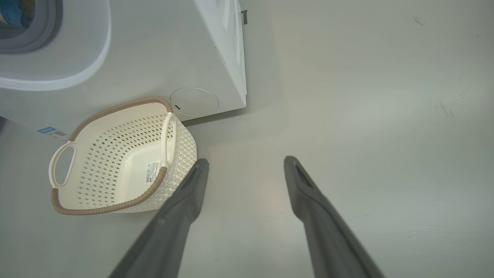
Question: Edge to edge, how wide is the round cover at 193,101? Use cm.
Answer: About 10.9 cm across.

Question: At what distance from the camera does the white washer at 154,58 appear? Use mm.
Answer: Approximately 340 mm.

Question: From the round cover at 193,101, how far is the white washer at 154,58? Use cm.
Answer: 13.1 cm

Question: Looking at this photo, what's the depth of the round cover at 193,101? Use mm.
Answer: The depth is 455 mm.

